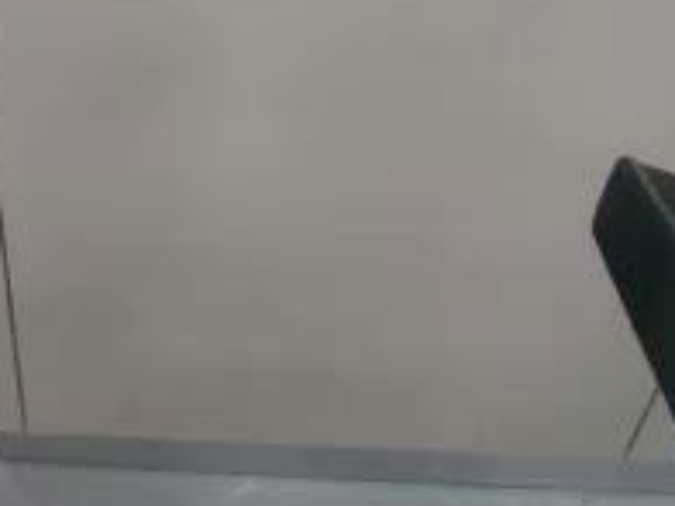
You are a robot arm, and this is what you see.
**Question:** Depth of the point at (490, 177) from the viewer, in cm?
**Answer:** ~70.1 centimeters

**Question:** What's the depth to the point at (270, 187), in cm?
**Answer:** ~69.1 centimeters

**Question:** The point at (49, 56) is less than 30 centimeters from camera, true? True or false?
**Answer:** false

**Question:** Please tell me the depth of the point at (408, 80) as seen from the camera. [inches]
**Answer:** ~25.6 inches

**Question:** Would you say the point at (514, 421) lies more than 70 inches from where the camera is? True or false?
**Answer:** false

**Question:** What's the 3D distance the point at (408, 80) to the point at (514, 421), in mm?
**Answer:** ~321 millimeters

